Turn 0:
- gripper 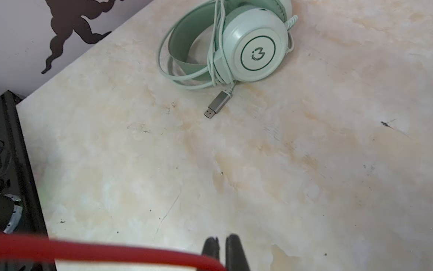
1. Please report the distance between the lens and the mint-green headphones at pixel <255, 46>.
approx. 12.6in
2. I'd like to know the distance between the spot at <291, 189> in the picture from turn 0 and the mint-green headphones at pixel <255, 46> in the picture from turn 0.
approx. 6.8in
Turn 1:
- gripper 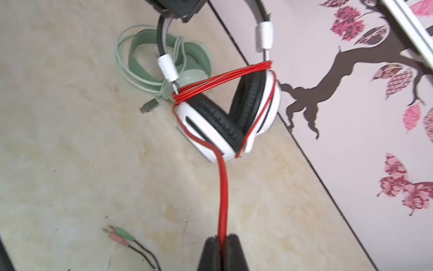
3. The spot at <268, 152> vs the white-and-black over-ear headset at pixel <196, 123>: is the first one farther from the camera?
yes
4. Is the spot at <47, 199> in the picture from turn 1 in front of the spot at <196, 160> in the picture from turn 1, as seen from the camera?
yes
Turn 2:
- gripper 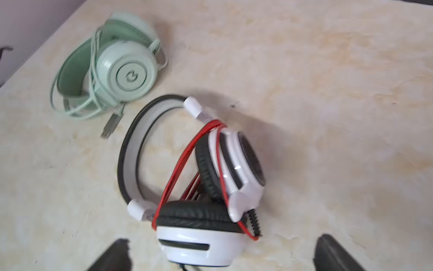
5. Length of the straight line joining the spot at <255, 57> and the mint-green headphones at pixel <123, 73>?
approx. 8.9in
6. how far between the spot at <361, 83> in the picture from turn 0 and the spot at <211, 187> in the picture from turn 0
approx. 9.4in
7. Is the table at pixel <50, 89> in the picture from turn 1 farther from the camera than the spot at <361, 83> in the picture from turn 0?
yes
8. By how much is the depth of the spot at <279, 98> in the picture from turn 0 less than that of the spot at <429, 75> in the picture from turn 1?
9.1in
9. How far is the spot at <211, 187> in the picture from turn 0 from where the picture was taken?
approx. 12.8in
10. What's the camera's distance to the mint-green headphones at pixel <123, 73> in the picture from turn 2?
approx. 15.8in
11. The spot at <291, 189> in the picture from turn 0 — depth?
approx. 11.7in
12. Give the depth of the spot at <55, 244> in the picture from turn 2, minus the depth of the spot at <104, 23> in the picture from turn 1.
-6.6in
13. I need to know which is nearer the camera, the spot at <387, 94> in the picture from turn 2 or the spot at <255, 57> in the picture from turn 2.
the spot at <387, 94> in the picture from turn 2
